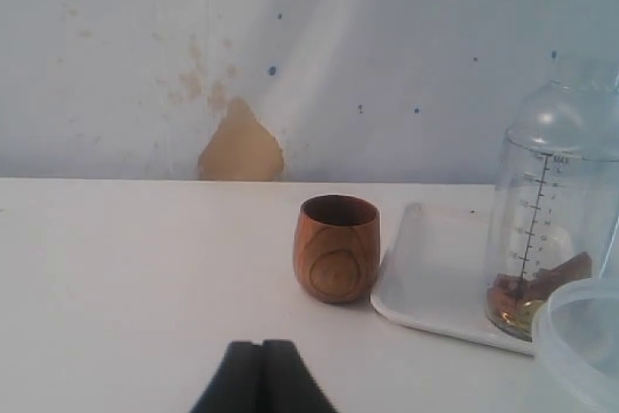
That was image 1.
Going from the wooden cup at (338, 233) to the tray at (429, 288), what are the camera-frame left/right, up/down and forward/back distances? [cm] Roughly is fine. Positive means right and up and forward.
(8, -4, 4)
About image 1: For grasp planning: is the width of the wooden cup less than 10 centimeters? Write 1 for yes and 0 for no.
1
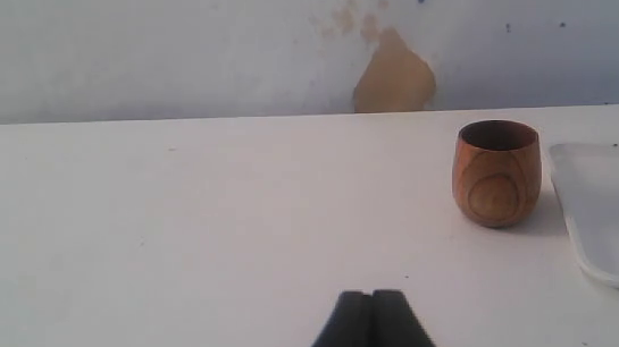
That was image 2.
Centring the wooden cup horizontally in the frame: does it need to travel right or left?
left
